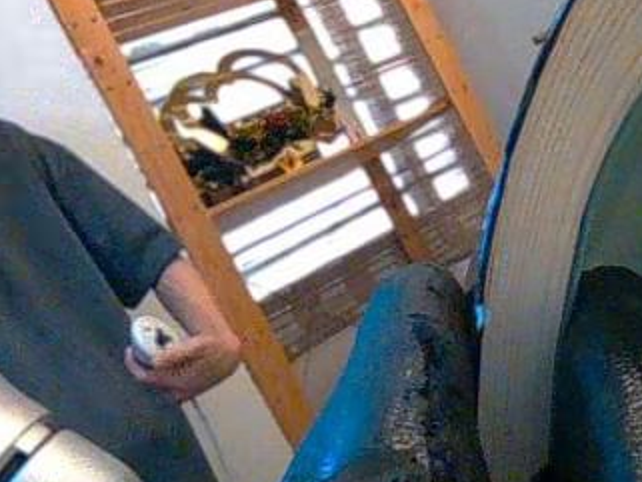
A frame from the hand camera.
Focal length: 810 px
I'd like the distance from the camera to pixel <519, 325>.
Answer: Looks like 2.8 in.
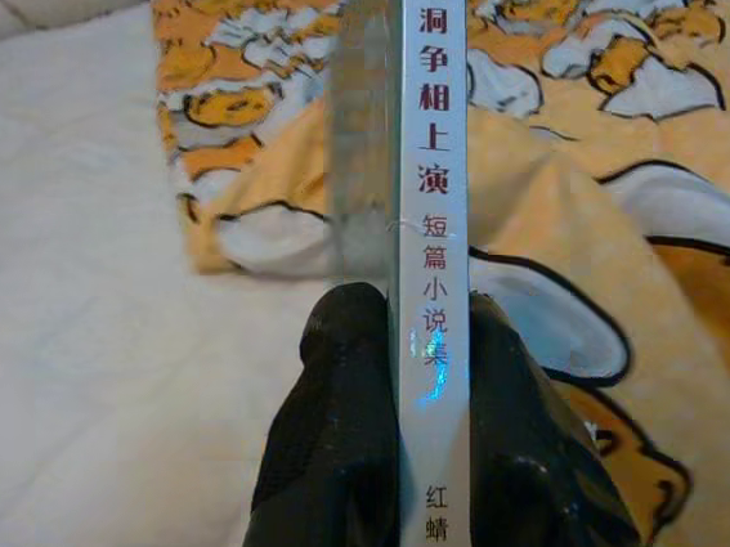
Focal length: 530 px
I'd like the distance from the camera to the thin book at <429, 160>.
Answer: Looks like 2.9 in.
